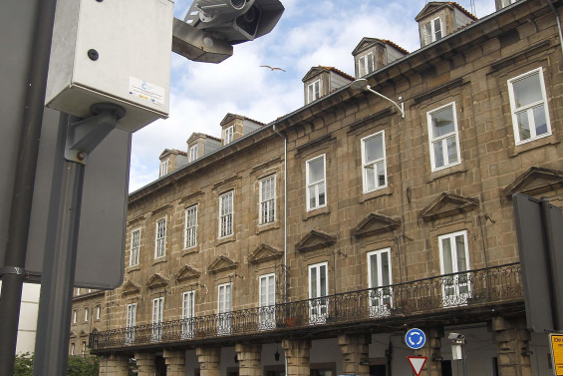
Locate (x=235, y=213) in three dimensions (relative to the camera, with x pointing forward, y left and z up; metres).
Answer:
(31.80, 2.29, -1.31)

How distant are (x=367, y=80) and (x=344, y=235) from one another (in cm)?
631

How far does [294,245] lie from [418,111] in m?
8.29

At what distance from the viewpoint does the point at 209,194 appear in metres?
34.2

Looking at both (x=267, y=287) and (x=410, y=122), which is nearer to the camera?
(x=410, y=122)

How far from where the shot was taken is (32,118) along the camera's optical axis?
2.54 metres

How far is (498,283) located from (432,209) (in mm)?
3807

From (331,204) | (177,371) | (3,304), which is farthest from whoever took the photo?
(177,371)

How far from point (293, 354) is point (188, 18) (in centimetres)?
2375

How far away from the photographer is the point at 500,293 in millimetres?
18781

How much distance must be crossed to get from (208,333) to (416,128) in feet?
47.8

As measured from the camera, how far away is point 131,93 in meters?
2.33

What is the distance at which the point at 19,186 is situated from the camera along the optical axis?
8.21ft

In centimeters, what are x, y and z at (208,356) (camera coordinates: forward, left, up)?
(3039, 348, -814)

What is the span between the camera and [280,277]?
27.8 m

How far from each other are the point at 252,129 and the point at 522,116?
61.5 ft

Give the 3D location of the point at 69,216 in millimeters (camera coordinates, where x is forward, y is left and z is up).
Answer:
(2331, 770, -106)

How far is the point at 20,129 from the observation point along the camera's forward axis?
2.55 metres

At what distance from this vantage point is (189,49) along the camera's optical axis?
2.87m

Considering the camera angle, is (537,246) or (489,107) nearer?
(537,246)

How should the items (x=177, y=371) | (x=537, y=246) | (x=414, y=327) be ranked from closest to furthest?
(x=537, y=246)
(x=414, y=327)
(x=177, y=371)

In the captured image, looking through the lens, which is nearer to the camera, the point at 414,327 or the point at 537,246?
the point at 537,246

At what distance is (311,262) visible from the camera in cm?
2658
